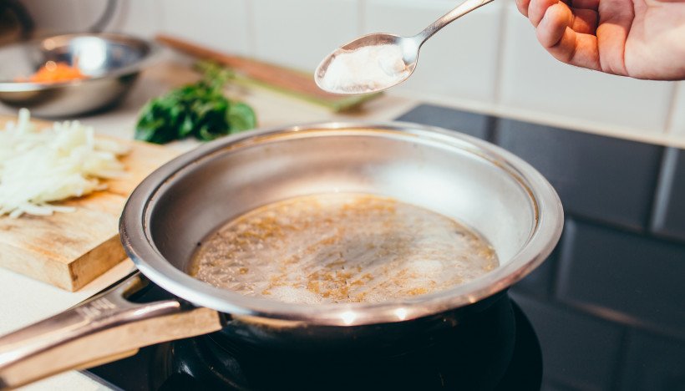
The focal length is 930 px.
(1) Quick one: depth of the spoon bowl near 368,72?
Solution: 598 mm
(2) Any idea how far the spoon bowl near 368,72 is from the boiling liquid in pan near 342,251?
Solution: 116 mm
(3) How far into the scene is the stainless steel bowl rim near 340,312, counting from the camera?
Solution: 451 mm
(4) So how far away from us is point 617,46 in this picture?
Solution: 573 mm
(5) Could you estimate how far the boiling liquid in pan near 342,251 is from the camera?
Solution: 593 mm
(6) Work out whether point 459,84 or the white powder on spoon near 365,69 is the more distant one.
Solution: point 459,84
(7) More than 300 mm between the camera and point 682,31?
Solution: yes
